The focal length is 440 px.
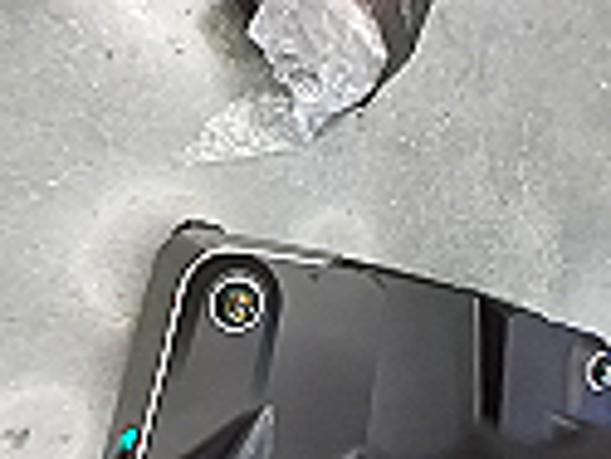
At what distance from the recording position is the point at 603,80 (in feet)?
3.514

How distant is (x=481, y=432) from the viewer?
0.571m

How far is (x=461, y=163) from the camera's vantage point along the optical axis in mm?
919

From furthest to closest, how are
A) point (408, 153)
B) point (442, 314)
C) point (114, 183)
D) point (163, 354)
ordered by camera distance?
point (408, 153) → point (114, 183) → point (442, 314) → point (163, 354)

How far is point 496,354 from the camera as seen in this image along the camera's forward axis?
0.581 meters

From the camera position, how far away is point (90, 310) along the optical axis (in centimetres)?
68.5

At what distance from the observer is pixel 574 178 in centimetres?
103.2

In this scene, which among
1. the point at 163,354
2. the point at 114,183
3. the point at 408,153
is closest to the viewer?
the point at 163,354

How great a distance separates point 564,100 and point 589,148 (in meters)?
0.138

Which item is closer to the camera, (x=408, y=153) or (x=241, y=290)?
(x=241, y=290)

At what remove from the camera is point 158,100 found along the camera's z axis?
2.281 feet

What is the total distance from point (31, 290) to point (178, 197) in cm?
24.4

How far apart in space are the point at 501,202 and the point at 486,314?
1.415 feet

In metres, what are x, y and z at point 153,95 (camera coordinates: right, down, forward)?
(-0.230, -0.206, 0.693)

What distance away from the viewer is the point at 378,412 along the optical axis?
20.50 inches

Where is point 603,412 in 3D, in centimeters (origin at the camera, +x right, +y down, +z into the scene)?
(43.7, 26.9, 62.4)

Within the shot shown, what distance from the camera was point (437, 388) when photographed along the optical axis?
0.563 metres

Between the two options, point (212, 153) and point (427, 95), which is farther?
point (427, 95)

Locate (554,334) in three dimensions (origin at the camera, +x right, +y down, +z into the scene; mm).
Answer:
(356, 150, 612)

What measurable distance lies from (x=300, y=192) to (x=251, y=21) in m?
0.278

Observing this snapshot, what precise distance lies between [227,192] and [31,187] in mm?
273

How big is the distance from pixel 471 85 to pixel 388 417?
720 millimetres
